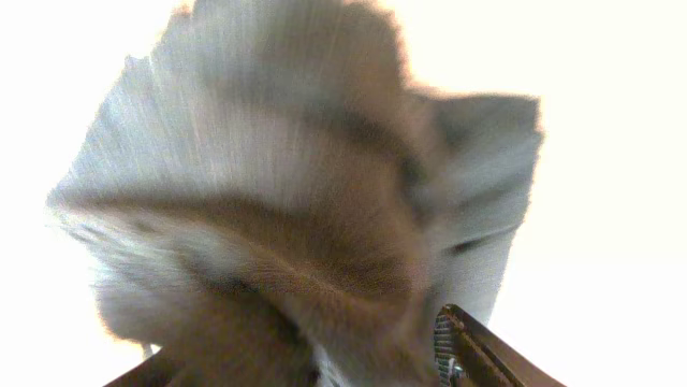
Q1. How far away does pixel x=639, y=25 sit from the point where this was shot (millimetres)?
A1. roughly 146 mm

Q2. What is the distance between the camera and pixel x=658, y=237 (millimetres)?
A2. roughly 172 mm

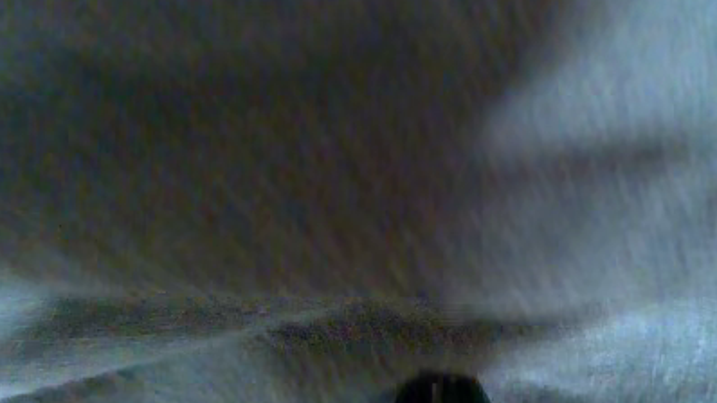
Q3. How far away does pixel x=249, y=376 sit from the point where this was shot (millimetres)?
A3. roughly 99 mm

Q4. What is the distance between the camera and pixel x=114, y=286 (millimetres)?
A4. roughly 93 mm

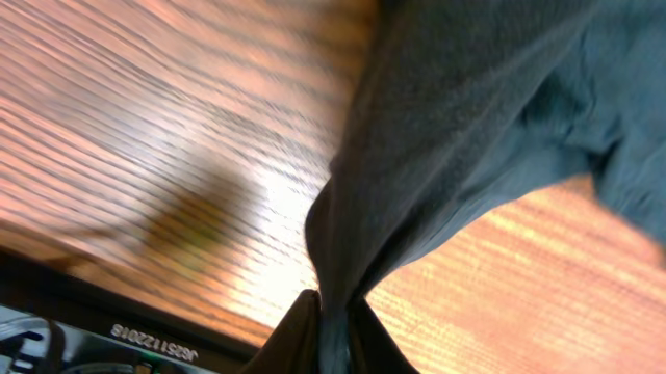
Q5. How far away does pixel x=234, y=204 sit from the point where this was shot (millimetres)?
A5. roughly 165 mm

Q6. What is the distance between the camera and pixel x=293, y=137 (millimetres)?
A6. roughly 150 mm

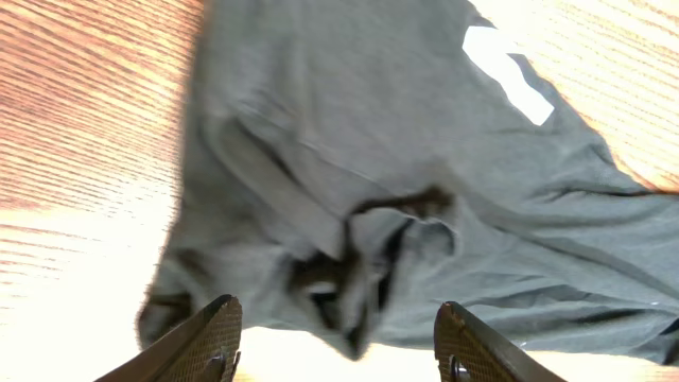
Q7. How far away does pixel x=572, y=367 sit from the point where this was shot (millimetres)?
A7. roughly 401 mm

Q8. What is the distance between the camera and pixel x=624, y=25 (millimetres)?
A8. roughly 241 mm

